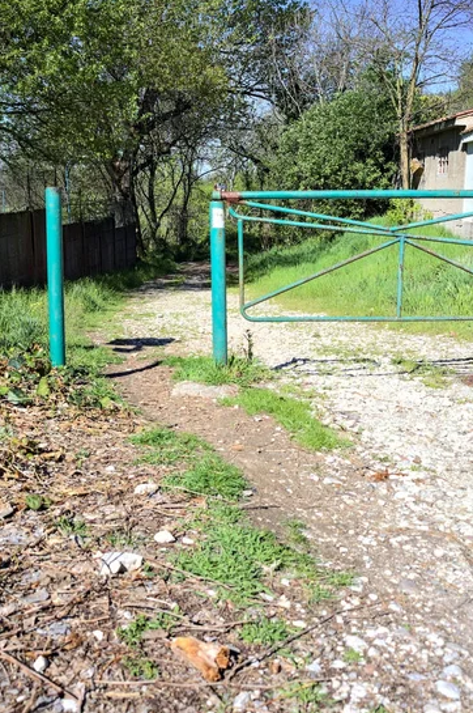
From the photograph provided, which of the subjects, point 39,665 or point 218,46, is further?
point 218,46

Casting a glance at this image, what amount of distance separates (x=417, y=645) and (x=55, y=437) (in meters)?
2.55

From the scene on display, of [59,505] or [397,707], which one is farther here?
[59,505]

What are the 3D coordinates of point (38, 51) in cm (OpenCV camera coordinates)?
(-299, -460, 1076)

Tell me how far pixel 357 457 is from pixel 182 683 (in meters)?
2.32

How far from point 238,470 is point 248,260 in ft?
48.1

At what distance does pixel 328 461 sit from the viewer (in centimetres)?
428

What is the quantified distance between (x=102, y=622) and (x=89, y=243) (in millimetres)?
13052

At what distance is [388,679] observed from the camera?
2.31 metres

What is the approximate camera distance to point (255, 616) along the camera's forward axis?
8.60 ft

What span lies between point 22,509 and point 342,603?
1529 millimetres

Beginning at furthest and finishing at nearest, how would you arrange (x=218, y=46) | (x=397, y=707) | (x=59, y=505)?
(x=218, y=46) > (x=59, y=505) > (x=397, y=707)

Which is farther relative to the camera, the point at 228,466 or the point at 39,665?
the point at 228,466

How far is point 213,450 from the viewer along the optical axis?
14.2 ft

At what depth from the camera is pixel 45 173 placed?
15415 millimetres

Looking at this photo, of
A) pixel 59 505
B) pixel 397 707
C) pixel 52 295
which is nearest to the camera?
pixel 397 707

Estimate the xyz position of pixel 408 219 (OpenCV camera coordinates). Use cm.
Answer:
(375, -300, 1561)

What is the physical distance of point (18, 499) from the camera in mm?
3425

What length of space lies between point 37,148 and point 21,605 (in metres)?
11.4

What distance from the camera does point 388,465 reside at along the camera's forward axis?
4.23m

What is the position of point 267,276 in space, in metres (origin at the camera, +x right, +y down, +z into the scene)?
(0.63, -1.65, 14.81)

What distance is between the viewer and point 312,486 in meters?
3.91

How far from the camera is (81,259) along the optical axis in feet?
47.3
